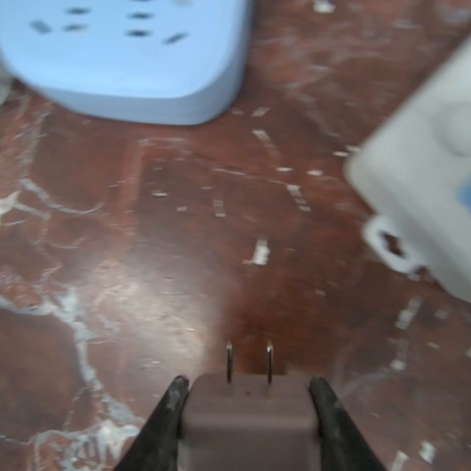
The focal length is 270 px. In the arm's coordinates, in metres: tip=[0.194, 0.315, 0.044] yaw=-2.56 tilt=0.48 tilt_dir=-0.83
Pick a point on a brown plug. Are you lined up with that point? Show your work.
Brown plug: at (251, 411)
Where the gripper would land: (241, 389)
Gap right in the picture: about 0.004 m
Gap up in the picture: about 0.003 m
Picture right, in the arm's axes = (cos(yaw), sin(yaw)) = (cos(-2.56), sin(-2.56)) = (-0.836, -0.549)
Picture up, in the arm's axes = (-sin(yaw), cos(yaw)) = (0.549, -0.836)
Move = gap right * picture right + gap up * picture up = 0.004 * (-0.836, -0.549) + 0.003 * (0.549, -0.836) = (-0.002, -0.005) m
New position = tip + move = (0.194, 0.315) + (-0.002, -0.005) = (0.192, 0.310) m
Length of the move = sqrt((-0.002)^2 + (-0.005)^2) = 0.005 m
Lined up (within 0.02 m)? 0.005 < 0.02, so yes
